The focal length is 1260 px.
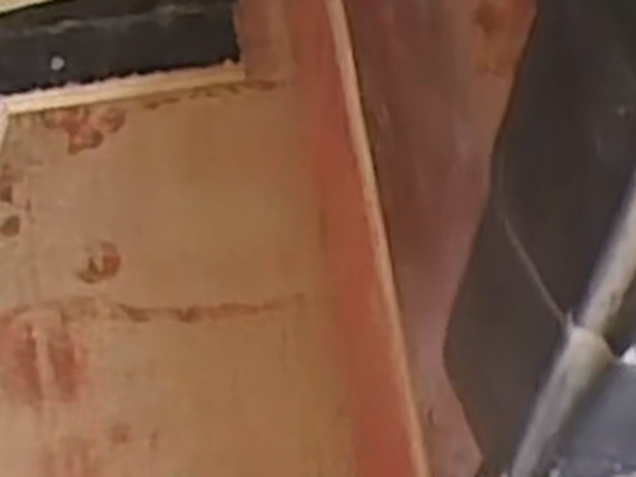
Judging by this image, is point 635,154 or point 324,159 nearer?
point 635,154

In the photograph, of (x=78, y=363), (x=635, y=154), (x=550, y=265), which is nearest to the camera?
(x=635, y=154)

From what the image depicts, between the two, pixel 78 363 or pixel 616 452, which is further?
pixel 78 363

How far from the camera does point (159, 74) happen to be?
0.554 m

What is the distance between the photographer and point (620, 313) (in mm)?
259

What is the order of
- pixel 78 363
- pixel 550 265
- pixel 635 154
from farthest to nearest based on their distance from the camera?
pixel 78 363, pixel 550 265, pixel 635 154

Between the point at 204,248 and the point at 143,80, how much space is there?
0.082 metres

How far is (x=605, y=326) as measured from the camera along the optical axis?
10.36 inches

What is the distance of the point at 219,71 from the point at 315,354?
0.452 feet

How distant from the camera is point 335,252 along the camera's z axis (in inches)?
20.82

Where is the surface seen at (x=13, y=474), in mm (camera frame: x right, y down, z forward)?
(-119, 92, 484)

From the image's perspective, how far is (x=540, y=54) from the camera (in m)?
0.264

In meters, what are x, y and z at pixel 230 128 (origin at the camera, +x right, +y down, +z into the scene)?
(-0.038, -0.048, 0.555)

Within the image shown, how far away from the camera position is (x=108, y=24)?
55.9cm

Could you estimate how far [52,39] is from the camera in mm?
549

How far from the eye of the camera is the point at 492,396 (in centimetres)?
30.2

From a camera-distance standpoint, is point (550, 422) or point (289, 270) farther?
point (289, 270)

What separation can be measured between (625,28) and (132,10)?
1.223ft

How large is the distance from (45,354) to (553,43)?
0.304 meters

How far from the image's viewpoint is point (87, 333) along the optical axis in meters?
0.507

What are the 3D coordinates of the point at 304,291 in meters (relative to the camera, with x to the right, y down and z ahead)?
(-0.006, 0.022, 0.520)

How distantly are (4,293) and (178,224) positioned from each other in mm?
77

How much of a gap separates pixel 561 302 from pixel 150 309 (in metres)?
0.277
